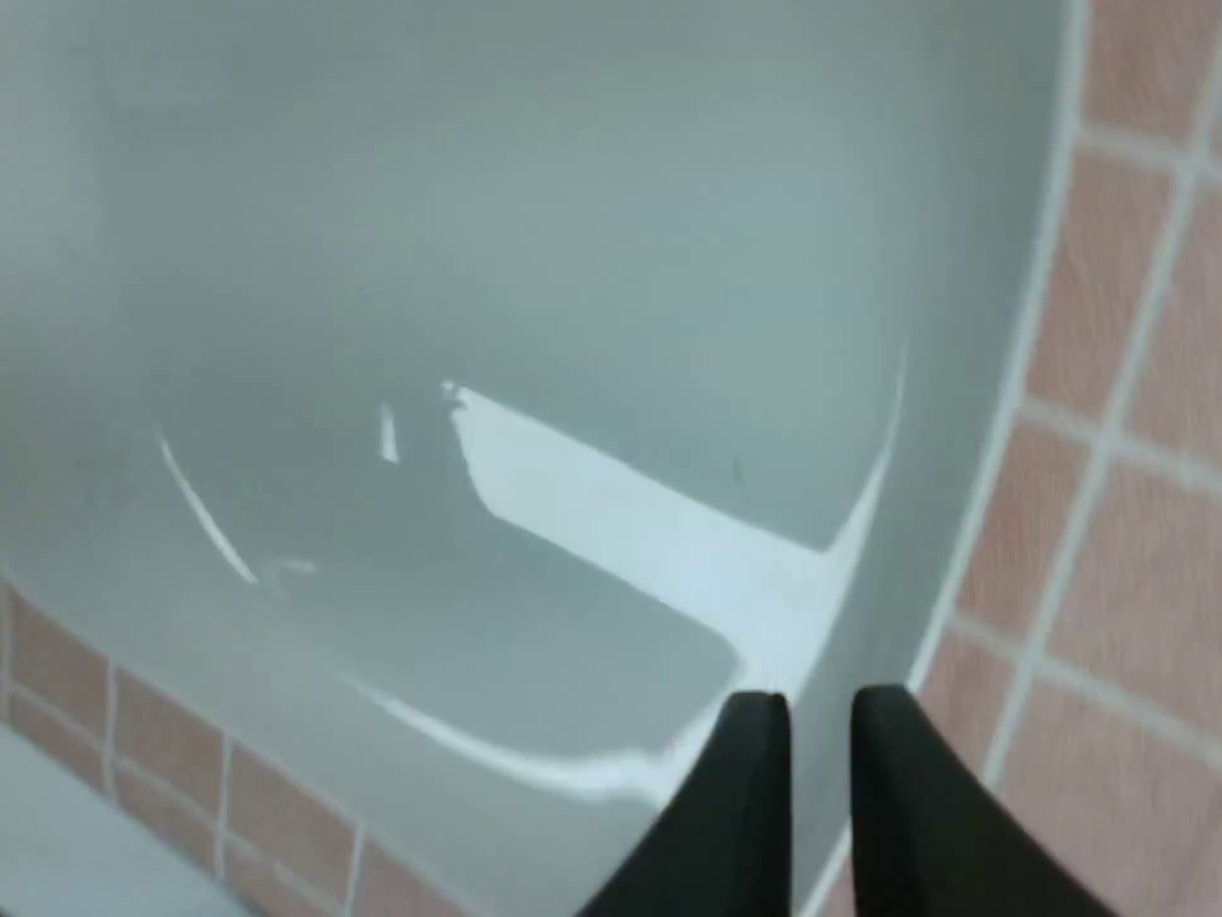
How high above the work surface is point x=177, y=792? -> Relative to the work surface, the height of point x=177, y=792 is 0 mm.
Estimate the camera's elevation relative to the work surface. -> The lens's height over the work surface is 186 mm.
